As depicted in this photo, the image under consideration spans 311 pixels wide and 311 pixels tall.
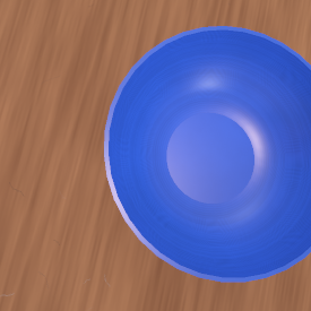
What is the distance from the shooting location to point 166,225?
13.21 inches

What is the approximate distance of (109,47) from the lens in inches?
14.39

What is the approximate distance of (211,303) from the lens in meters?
0.355

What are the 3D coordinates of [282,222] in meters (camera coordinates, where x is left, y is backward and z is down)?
(-0.098, -0.348, 0.052)

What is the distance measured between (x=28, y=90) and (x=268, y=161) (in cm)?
20.2

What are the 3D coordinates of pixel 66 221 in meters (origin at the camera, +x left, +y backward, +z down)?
(0.068, -0.342, 0.050)

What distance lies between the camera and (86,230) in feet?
1.129

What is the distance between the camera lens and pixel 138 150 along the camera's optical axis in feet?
1.129

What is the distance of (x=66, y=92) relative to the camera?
35.5cm

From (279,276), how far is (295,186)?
76 mm

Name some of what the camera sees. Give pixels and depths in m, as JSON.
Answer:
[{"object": "bowl", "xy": [226, 154], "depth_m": 0.368}]

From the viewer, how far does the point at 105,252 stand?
345 millimetres

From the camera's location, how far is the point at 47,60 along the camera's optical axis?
35.5 centimetres
